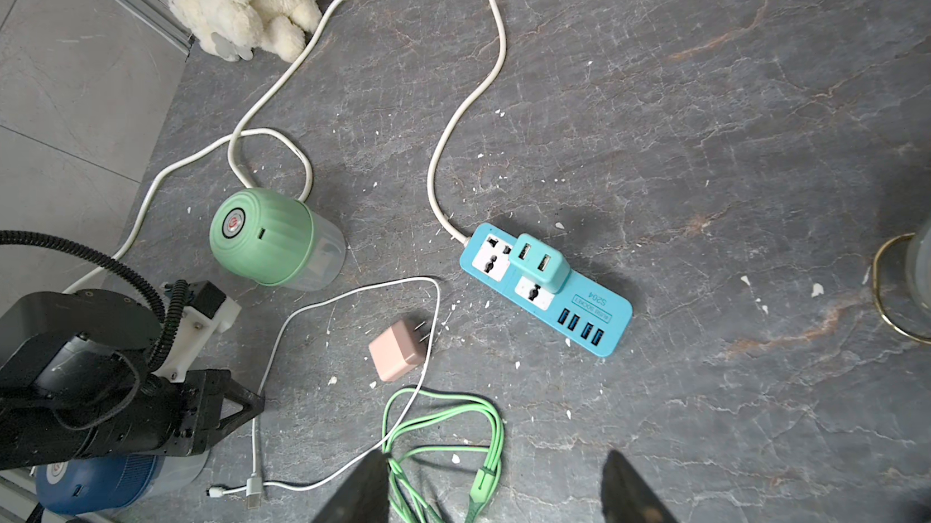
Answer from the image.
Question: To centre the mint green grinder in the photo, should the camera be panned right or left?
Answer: Left.

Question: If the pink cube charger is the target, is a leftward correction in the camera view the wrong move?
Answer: No.

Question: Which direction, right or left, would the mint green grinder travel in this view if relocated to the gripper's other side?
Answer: Right.

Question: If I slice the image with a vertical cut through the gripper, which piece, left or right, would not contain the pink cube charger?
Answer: Right.

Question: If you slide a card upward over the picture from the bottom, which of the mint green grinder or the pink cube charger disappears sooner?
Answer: The pink cube charger.

